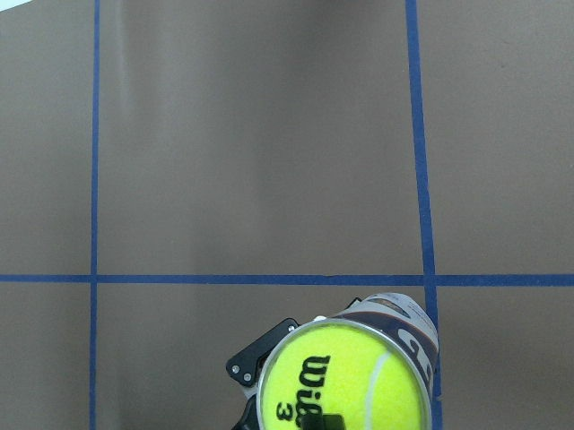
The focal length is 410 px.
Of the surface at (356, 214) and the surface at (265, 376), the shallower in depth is the surface at (265, 376).
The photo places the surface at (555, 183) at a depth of 34.2 cm.
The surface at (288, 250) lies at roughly 42.5 cm from the camera.
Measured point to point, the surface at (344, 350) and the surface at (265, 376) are 3.3 cm apart.
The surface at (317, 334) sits 14.7 cm from the camera.
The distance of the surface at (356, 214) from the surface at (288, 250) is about 7.9 cm.
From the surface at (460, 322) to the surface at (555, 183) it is 14.1 cm.
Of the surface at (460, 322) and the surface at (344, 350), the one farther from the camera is the surface at (460, 322).
